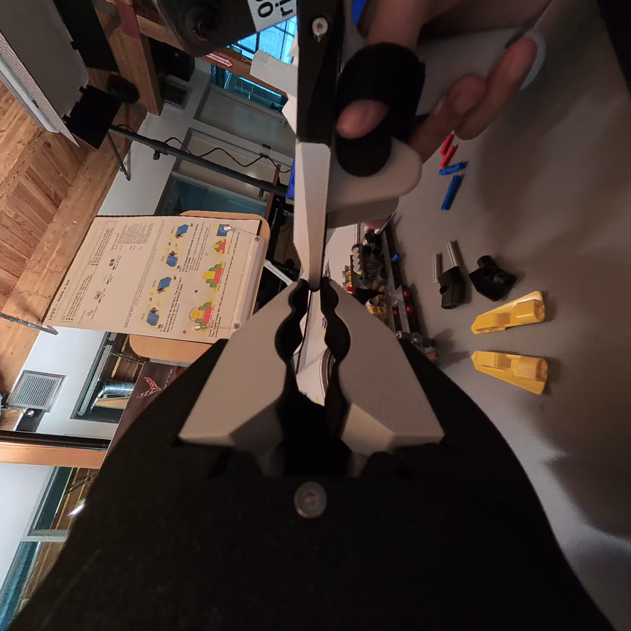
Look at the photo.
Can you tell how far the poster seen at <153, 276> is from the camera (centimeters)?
Approximately 56.7 cm
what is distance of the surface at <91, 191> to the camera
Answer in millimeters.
Approximately 3701 mm
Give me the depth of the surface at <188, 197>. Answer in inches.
Approximately 171.7 in
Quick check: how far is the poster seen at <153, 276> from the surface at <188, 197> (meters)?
Approximately 4.573 m
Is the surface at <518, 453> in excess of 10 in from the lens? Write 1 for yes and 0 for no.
0
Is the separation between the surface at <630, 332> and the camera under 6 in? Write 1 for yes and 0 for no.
1
